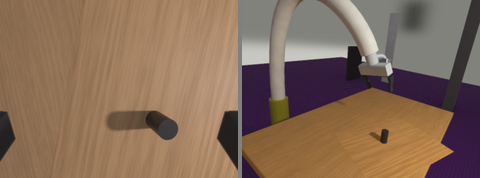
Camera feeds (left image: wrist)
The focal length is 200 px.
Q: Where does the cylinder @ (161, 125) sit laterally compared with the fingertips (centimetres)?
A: right: 5.3 centimeters
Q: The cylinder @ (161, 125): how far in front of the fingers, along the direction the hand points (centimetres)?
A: 11.3 centimeters
